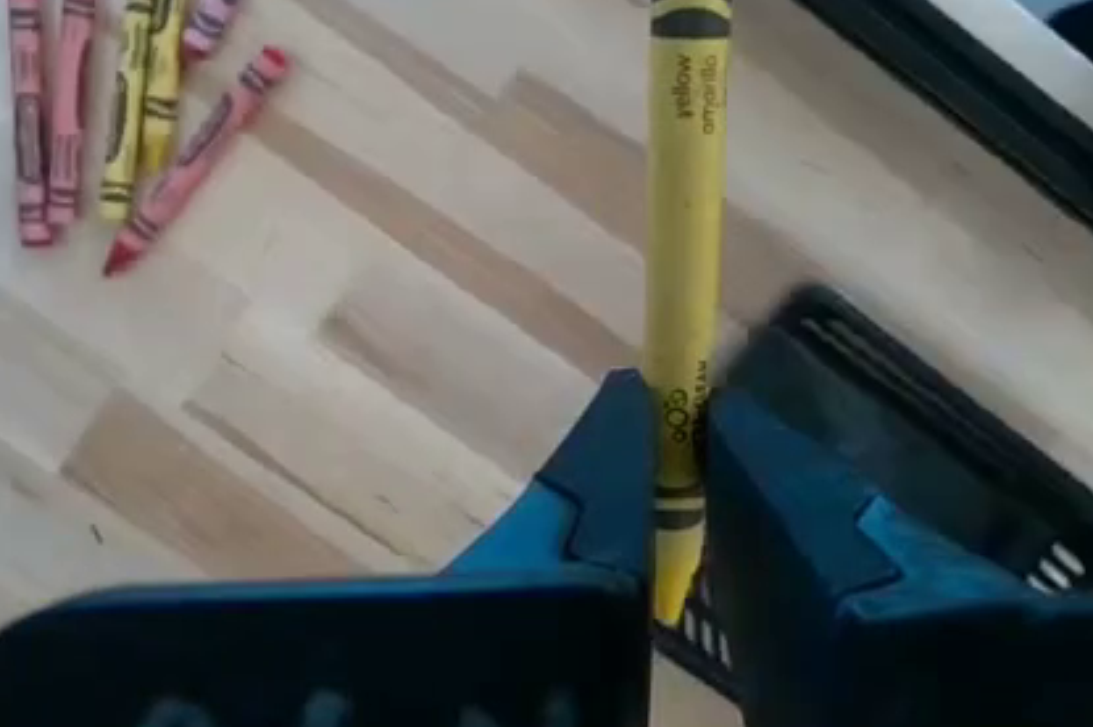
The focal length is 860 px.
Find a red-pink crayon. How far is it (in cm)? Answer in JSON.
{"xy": [164, 201], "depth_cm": 27.8}
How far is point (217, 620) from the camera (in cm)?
3.6
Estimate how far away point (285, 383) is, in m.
0.289
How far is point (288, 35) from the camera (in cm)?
27.6
